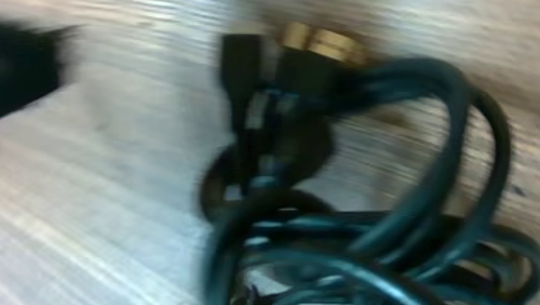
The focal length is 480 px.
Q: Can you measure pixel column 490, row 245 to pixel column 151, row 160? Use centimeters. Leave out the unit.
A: 17.4
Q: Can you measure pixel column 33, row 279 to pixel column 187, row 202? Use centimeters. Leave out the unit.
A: 17.1
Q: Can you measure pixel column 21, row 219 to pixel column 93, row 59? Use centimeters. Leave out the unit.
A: 14.2
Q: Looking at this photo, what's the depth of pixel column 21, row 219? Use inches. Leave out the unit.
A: 13.7
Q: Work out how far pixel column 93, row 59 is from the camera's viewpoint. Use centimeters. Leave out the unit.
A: 27.4
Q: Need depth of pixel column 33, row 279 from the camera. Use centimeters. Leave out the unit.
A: 35.2
